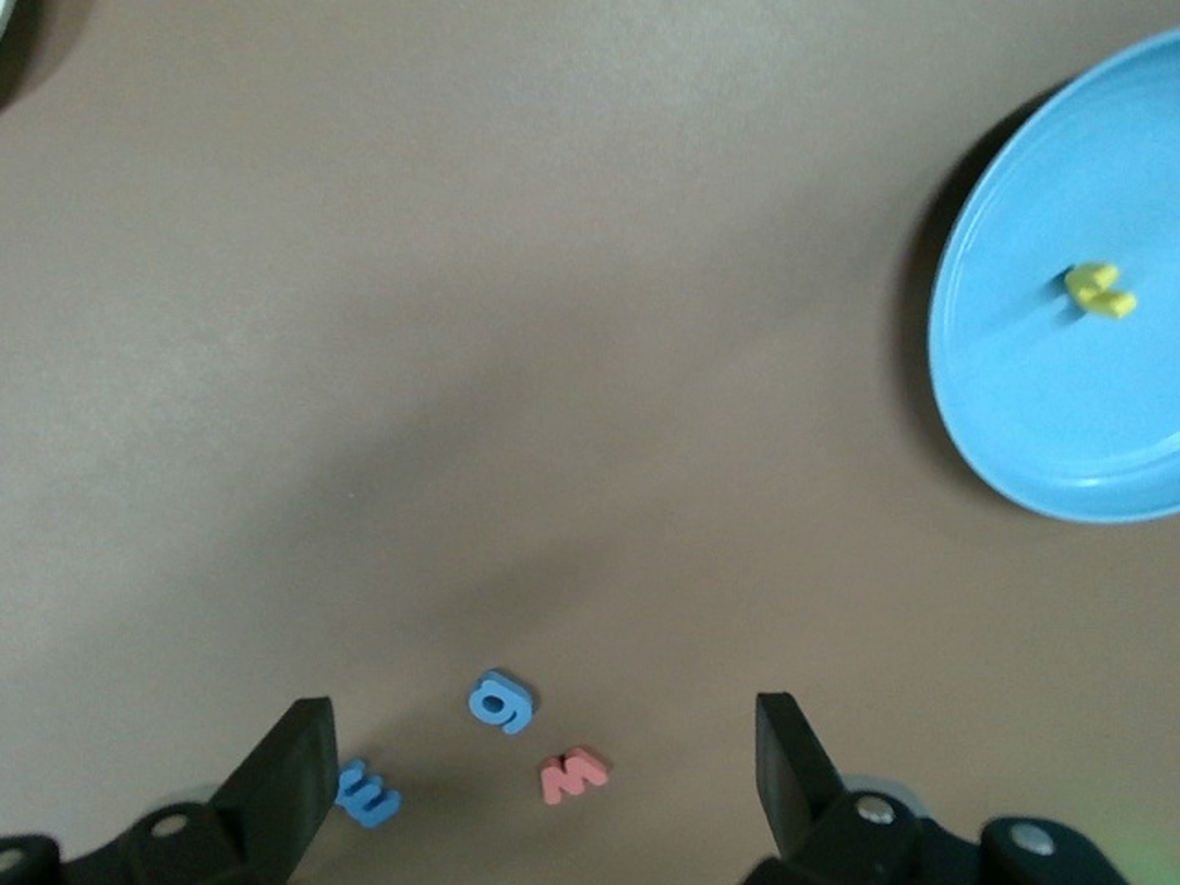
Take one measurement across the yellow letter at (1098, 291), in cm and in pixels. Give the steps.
Actual size: about 2.6 cm
Edge pixels: (1081, 264), (1115, 318)
Size in pixels = sqrt((1115 - 1081)^2 + (318 - 264)^2) = 64 px
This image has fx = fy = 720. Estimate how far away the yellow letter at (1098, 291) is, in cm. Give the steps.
Depth = focal length * actual size / size in pixels = 720 * 2.6 / 64 = 29.2 cm
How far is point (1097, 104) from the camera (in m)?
0.274
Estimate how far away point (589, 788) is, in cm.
38.7
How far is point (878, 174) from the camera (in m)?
0.286
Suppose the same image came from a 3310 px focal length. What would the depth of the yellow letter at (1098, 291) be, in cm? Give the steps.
Depth = focal length * actual size / size in pixels = 3310 * 2.6 / 64 = 134.5 cm
